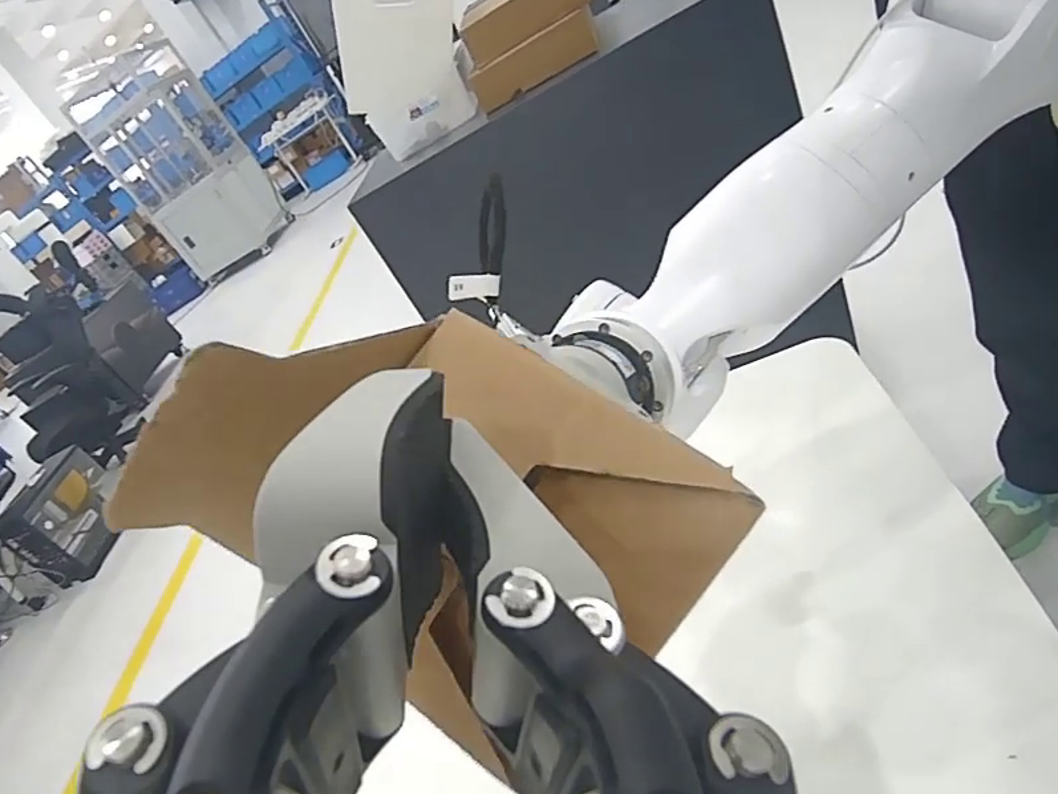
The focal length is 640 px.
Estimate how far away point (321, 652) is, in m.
0.081
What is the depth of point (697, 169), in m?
1.033
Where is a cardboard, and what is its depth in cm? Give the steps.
Position in the image: (571, 40)
Endpoints: (474, 96), (595, 27)
Apparent span = sqrt((595 - 474)^2 + (96 - 27)^2) = 139 px
True span: about 21.6 cm
Distance from the camera = focal length * true span / apparent span = 640 * 21.6 / 139 = 99.5 cm
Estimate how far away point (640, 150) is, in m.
1.028
